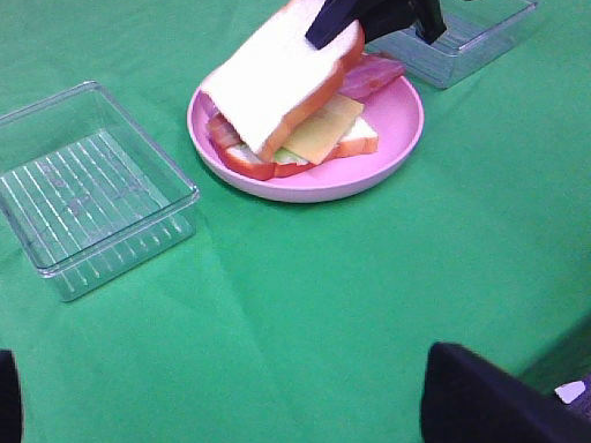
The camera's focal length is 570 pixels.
1. aligned with the white bread slice seen at (276, 80) within 3.4 centimeters?
Nope
2. What's the horizontal offset of the thin yellow cheese slice seen at (315, 137) from the tool tip in this view? Report lengths in centimetres. Round it. Use signs: + is right.
9
3. How much further along its pointing direction must the tool tip go to reach the level of the white bread slice seen at (276, 80)? Report lengths in centimetres. Round it.
39
